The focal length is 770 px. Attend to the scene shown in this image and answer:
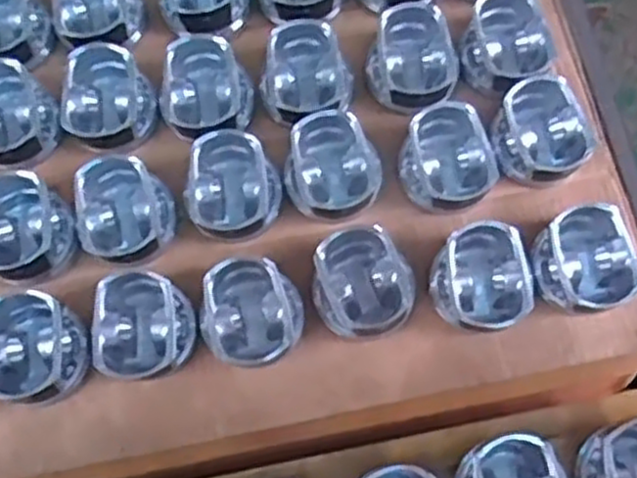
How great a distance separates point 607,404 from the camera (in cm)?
54.6

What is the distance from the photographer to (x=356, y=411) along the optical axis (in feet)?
1.840

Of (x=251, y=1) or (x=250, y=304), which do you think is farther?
(x=251, y=1)

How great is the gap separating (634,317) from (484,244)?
0.122 metres

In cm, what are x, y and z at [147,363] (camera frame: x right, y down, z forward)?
(-12.5, 9.1, 56.6)

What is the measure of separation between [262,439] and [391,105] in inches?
10.82

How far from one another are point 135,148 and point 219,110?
7.3cm

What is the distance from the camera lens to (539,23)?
0.587 metres

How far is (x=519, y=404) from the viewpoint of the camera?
0.564 meters

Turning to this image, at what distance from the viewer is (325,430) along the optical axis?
0.562 m

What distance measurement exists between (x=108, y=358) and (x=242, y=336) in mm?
96

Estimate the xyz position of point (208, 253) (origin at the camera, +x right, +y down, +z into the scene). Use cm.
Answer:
(-8.5, 1.1, 60.0)

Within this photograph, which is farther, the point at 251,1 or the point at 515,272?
the point at 251,1

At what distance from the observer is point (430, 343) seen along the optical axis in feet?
1.866

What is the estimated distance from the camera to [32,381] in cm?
56.2

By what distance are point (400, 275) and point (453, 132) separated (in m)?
0.130

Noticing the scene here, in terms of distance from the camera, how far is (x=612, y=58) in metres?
1.479

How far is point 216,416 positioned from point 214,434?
0.012 m

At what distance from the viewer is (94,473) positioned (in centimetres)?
56.1

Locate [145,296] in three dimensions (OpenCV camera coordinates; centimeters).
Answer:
(-12.9, 4.3, 57.7)

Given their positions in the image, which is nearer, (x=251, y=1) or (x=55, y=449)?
(x=55, y=449)
